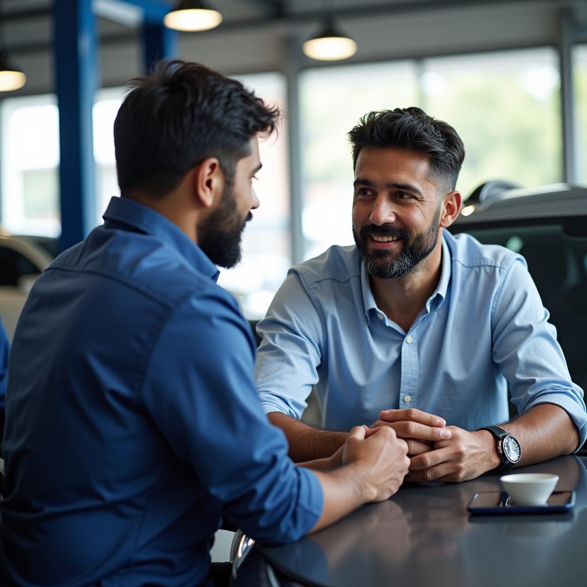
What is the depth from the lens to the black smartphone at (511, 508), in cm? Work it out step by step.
Edges: (467, 504), (575, 501)
Actual size parallel to the image plane ≈ 19.3 cm
Size in pixels = √((575 - 467)² + (504 - 501)²) = 108 px
Focal length ≈ 850 px
Depth = focal length × actual size / size in pixels = 850 × 19.3 / 108 = 151.9 cm
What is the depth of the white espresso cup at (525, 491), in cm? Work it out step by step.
Edges: (500, 479), (559, 479)
Actual size parallel to the image plane ≈ 10.4 cm
Size in pixels = 559 - 500 = 59 px
Depth = focal length × actual size / size in pixels = 850 × 10.4 / 59 = 149.8 cm
